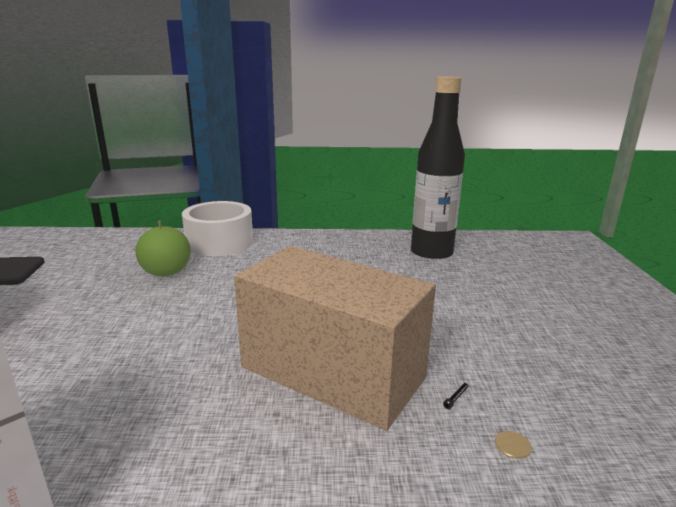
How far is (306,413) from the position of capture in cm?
38.7

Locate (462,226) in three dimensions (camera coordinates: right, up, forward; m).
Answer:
(0.731, 0.156, 2.864)

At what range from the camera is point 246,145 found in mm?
2331

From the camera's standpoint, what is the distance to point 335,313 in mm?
357

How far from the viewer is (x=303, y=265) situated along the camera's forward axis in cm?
42.0

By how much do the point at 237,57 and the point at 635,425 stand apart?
2.166m

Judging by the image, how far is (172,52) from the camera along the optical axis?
7.094 feet

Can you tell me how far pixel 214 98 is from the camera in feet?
5.446

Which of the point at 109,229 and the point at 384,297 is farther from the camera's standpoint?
the point at 109,229

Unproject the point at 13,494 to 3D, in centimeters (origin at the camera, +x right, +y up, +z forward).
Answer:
(-17.0, -12.7, 25.7)

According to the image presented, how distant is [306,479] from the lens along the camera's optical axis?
0.329 metres

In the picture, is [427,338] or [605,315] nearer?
[427,338]

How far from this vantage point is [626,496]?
0.320m

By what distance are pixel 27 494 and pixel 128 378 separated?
163mm

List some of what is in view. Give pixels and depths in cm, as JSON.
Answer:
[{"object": "bolt", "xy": [455, 396], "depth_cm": 39.9}, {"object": "coin", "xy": [513, 444], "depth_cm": 35.7}, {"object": "bottle", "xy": [439, 177], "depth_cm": 61.9}]

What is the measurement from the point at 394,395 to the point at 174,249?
1.104ft

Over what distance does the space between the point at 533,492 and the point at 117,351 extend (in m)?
0.370

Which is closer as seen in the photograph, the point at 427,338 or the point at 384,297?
the point at 384,297
